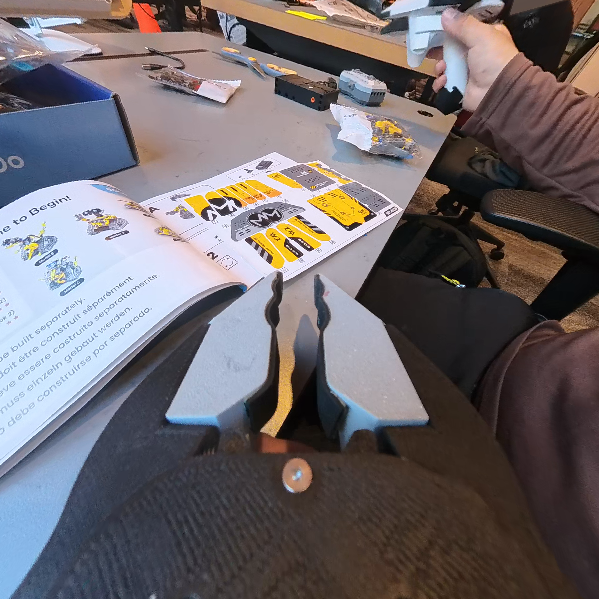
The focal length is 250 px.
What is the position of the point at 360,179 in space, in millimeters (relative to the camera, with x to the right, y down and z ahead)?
(74, -147, 308)

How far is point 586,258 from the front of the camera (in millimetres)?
293

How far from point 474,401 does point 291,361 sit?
19.6 centimetres

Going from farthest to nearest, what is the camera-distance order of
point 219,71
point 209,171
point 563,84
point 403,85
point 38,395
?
point 403,85
point 219,71
point 563,84
point 209,171
point 38,395

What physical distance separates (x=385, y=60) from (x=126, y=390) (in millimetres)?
792

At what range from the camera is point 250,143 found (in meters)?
0.324

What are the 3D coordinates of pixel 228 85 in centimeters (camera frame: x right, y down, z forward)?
(-11.9, -35.7, 42.0)

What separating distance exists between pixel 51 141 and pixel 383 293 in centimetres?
34.4

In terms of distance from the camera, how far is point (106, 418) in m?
0.117

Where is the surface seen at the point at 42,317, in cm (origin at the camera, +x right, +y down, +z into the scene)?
(-12.1, 0.9, 11.9)

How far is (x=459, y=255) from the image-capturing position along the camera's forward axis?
2.333 feet

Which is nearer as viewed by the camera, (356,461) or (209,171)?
(356,461)

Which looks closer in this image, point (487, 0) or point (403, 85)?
point (487, 0)

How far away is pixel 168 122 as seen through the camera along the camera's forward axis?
32.4cm

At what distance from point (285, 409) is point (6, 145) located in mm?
256

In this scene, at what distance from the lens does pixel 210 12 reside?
3578 mm

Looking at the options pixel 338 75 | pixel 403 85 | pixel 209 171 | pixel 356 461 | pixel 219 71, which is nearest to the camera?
pixel 356 461

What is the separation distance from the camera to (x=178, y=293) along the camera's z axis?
5.00 inches

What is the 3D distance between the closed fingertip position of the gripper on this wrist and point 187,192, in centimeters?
15.3

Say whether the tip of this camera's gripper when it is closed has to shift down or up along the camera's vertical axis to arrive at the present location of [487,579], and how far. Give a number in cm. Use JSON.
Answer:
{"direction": "down", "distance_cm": 5.8}

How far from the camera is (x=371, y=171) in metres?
0.325

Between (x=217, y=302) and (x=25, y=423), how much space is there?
0.098 m

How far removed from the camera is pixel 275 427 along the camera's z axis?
126 mm

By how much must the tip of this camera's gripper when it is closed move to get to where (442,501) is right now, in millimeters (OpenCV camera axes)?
(27, 52, -106)

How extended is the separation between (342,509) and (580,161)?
497mm

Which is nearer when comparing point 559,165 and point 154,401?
point 154,401

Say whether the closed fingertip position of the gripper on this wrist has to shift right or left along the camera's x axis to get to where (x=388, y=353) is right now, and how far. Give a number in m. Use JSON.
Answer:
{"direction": "right", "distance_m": 0.030}
